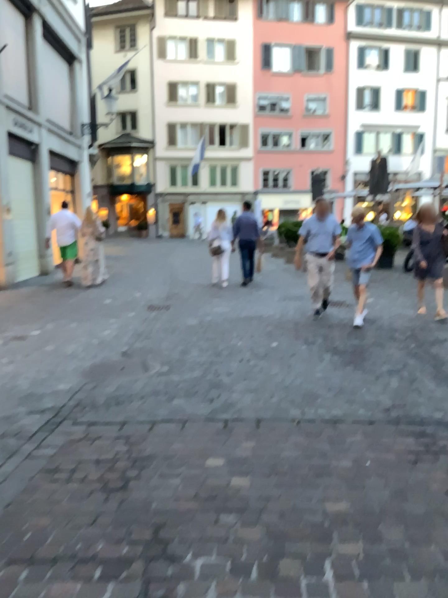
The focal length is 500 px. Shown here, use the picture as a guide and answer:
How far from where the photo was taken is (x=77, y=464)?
2.73m

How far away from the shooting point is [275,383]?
3.93m

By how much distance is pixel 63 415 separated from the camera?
3459 millimetres

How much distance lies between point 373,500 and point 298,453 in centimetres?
55

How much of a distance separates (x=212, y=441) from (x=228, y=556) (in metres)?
1.02

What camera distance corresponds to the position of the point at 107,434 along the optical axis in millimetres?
3107

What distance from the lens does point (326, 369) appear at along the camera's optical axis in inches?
167

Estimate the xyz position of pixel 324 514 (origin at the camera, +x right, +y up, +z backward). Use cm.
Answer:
(44, -96, -216)

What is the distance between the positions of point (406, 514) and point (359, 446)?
661 mm

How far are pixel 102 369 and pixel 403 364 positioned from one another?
8.68ft

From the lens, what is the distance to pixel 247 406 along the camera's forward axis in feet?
11.4

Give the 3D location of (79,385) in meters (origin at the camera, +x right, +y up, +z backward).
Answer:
(-1.17, -0.76, -4.08)

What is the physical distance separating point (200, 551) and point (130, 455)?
37.7 inches

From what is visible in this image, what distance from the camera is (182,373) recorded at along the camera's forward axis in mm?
4266

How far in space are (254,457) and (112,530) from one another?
87cm

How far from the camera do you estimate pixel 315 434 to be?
299cm

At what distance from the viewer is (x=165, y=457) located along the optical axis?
9.00ft

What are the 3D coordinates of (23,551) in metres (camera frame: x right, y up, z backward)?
(-0.81, -1.05, -2.03)
